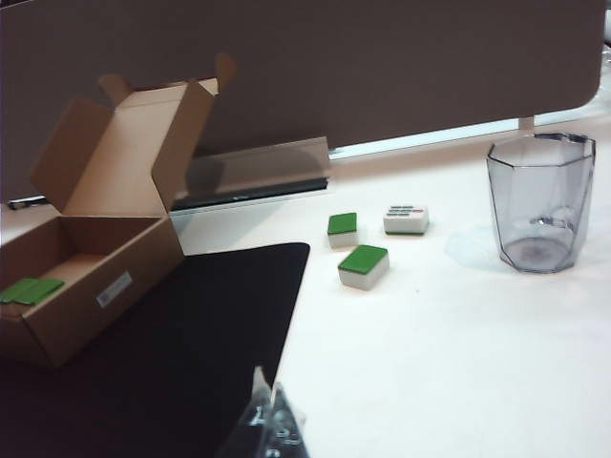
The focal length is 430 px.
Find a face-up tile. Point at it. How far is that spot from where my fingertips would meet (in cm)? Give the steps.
Where the fingertips would meet: at (270, 396), depth ≈ 9.6 cm
Face-up tile: at (406, 218), depth ≈ 47.0 cm
Ahead = object depth - fingertip depth = 47.0 - 9.6 = 37.4 cm
Right of the fingertips ≈ 11.2 cm
Down from the fingertips ≈ -4.6 cm
Distance = √(ahead² + right² + down²) = √(37.4² + 11.2² + (-4.6)²) = 39.3 cm
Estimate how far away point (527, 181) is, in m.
0.336
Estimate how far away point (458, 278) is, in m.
0.392
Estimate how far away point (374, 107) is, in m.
0.711
